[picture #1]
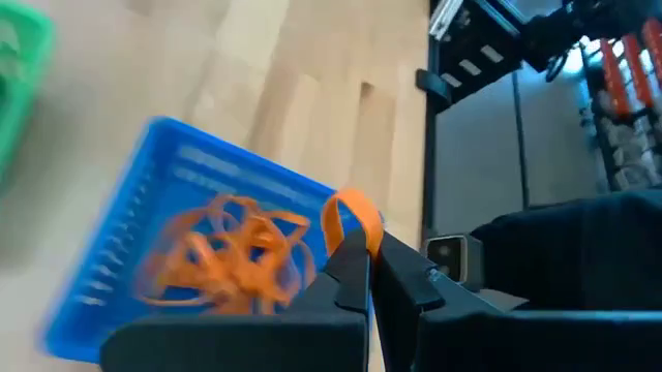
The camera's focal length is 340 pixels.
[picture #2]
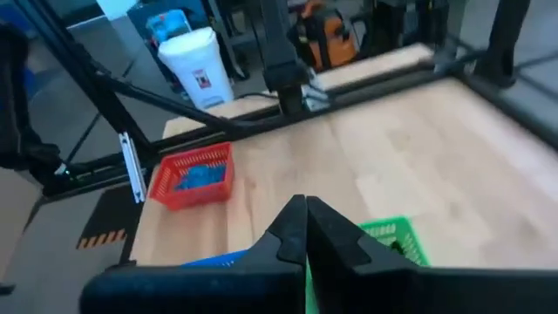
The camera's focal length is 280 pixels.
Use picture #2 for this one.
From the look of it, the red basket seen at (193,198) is 51.8cm from the camera.
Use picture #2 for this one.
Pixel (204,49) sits 209.1cm from the camera.
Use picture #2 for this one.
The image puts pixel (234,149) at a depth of 64.0cm.
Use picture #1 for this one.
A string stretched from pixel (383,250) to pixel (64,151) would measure 20.2cm.
